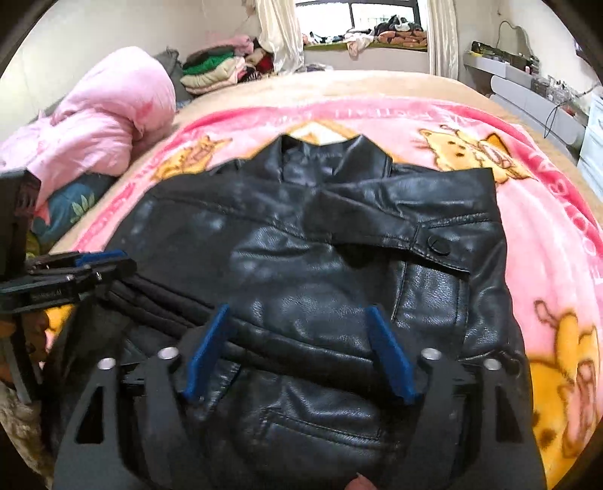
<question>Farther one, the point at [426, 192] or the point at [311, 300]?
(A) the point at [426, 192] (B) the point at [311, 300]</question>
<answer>A</answer>
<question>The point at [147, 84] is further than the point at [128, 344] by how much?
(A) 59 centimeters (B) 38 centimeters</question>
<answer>B</answer>
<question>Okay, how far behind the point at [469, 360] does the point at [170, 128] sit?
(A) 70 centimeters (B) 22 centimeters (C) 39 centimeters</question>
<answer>A</answer>
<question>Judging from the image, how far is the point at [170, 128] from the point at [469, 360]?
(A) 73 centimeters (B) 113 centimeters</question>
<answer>B</answer>
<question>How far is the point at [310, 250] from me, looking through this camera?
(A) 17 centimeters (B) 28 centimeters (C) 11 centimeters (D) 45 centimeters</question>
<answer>A</answer>
